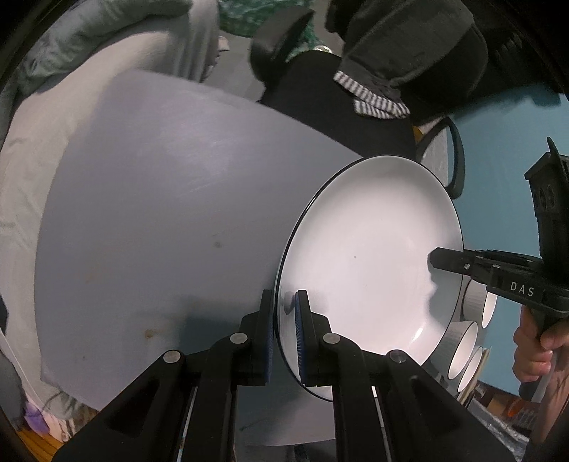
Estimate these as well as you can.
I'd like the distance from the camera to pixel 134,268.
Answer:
About 5.7 inches.
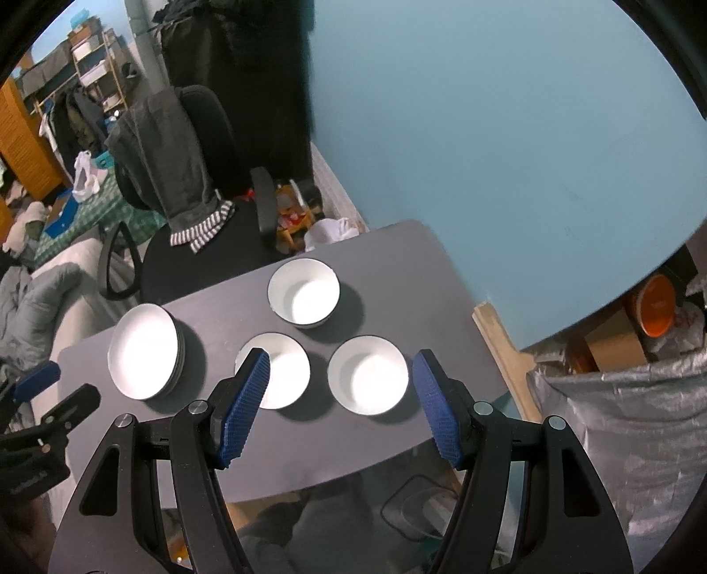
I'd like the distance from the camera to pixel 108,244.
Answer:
About 23.6 inches.
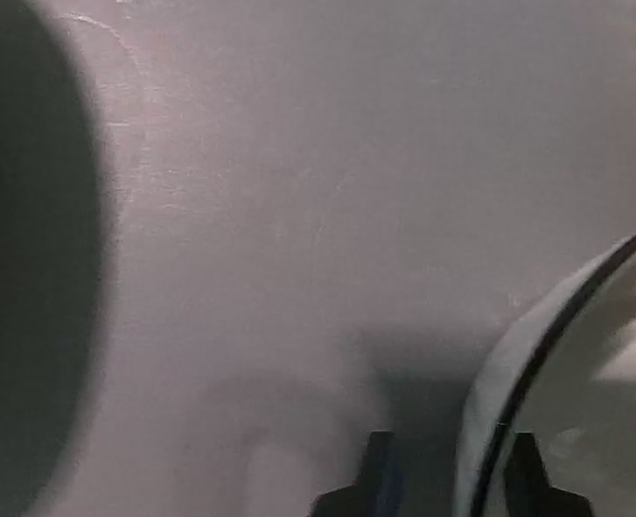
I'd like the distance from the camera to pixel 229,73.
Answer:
About 5.2 inches.
